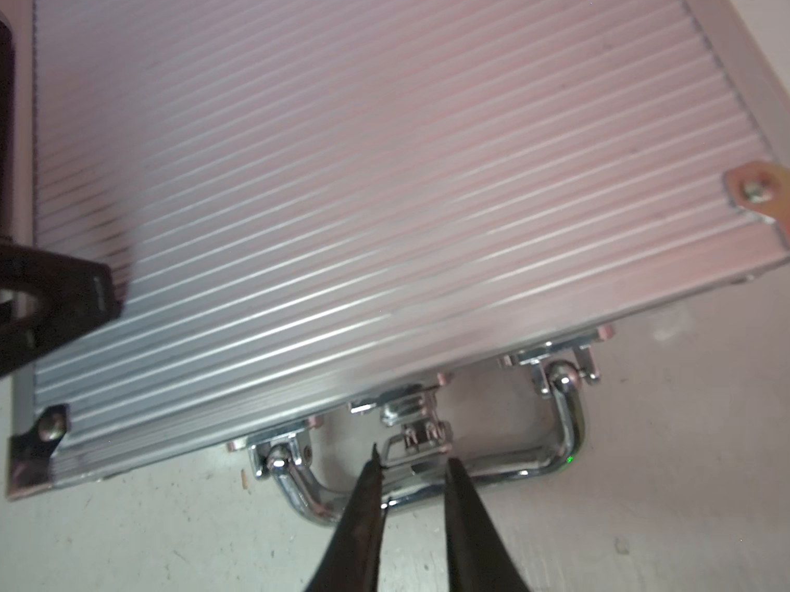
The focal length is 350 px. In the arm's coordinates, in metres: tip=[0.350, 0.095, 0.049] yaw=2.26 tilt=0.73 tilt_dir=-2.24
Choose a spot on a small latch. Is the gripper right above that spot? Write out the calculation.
Small latch: at (417, 434)
Spot straight below the gripper: (423, 466)
Gap right in the picture: about -0.002 m
Gap up in the picture: about 0.009 m
Picture right, in the arm's axes = (cos(yaw), sin(yaw)) = (cos(2.26), sin(2.26)) = (-0.636, 0.772)
Picture up, in the arm's axes = (-sin(yaw), cos(yaw)) = (-0.772, -0.636)
Move = gap right * picture right + gap up * picture up = -0.002 * (-0.636, 0.772) + 0.009 * (-0.772, -0.636) = (-0.006, -0.007) m
New position = tip + move = (0.350, 0.095) + (-0.006, -0.007) = (0.344, 0.088) m
Length of the move = sqrt((-0.006)^2 + (-0.007)^2) = 0.009 m
Lined up (within 0.02 m)? 0.009 < 0.02, so yes
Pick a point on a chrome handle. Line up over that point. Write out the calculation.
Chrome handle: at (568, 432)
Spot straight below the gripper: (423, 466)
Gap right in the picture: about 0.048 m
Gap up in the picture: about 0.007 m
Picture right, in the arm's axes = (cos(yaw), sin(yaw)) = (cos(2.26), sin(2.26)) = (-0.636, 0.772)
Picture up, in the arm's axes = (-sin(yaw), cos(yaw)) = (-0.772, -0.636)
Move = gap right * picture right + gap up * picture up = 0.048 * (-0.636, 0.772) + 0.007 * (-0.772, -0.636) = (-0.036, 0.033) m
New position = tip + move = (0.350, 0.095) + (-0.036, 0.033) = (0.314, 0.128) m
Length of the move = sqrt((-0.036)^2 + 0.033^2) = 0.049 m
Lined up to begin with (within 0.02 m)? 0.049 >= 0.02, so no
